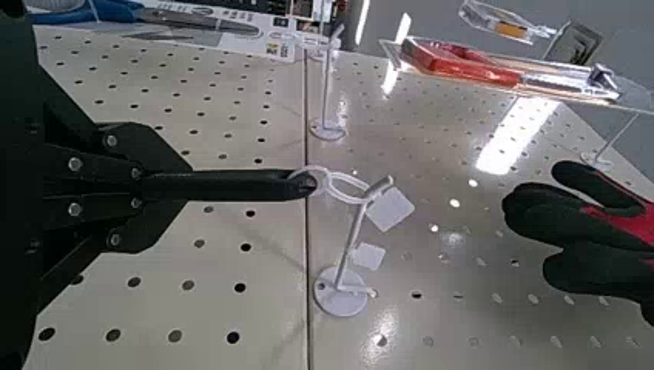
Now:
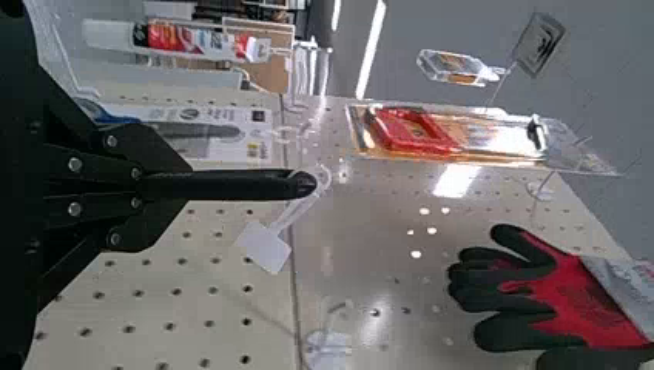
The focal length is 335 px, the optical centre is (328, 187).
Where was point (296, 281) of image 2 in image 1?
[311, 212]
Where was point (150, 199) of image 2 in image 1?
on the gripper
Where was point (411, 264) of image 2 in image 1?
[449, 212]
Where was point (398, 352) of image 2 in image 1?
[434, 302]
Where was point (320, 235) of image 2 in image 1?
[341, 171]
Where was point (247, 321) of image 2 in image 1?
[246, 246]
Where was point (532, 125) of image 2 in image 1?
[598, 72]
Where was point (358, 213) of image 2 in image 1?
[387, 156]
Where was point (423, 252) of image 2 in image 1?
[462, 202]
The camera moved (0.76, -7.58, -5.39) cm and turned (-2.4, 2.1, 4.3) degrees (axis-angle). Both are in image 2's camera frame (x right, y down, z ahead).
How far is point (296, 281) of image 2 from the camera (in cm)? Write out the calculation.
In image 1: (311, 212)
Lens distortion: small
Corrected for the turn = (311, 212) rotated by (2.4, -2.1, -4.3) degrees = (300, 200)
Shift in y = 200 - 281 = -81 px
Pixels from centre = 200 - 187 = 13 px
Depth = (focal length × move down - pixels from centre × move ahead) / shift = (335 × (-7.58) - 13 × (-5.39)) / (-81) = (-2539.3 - (-70.07)) / (-81) = -2469.23 / (-81) = 30.5 cm
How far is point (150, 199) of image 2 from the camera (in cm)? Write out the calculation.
In image 1: it moves with the camera, so can't triangulate
Estimated depth ≈ 11.8 cm
